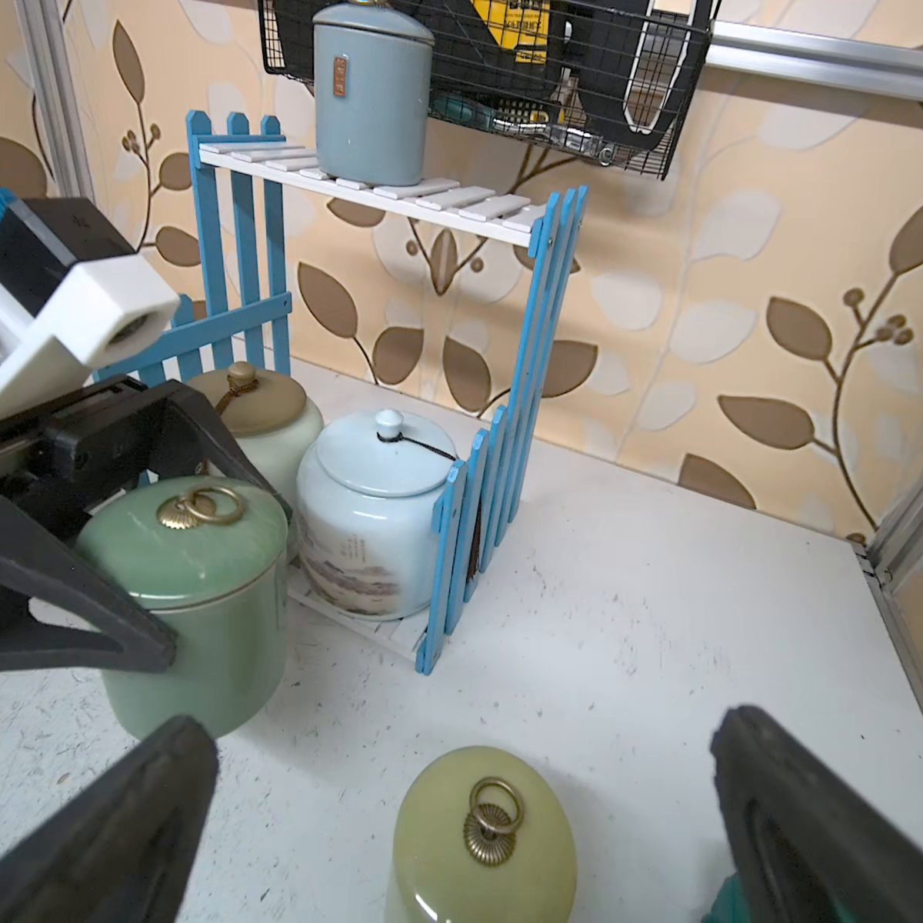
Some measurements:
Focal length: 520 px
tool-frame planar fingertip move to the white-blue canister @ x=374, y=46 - Left by 5.4 cm, up by 15.4 cm
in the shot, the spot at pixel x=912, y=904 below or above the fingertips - Below
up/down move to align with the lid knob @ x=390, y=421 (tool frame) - Down by 5.1 cm
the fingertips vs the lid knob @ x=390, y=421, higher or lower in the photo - Lower
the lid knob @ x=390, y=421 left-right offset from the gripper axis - Left by 4.7 cm
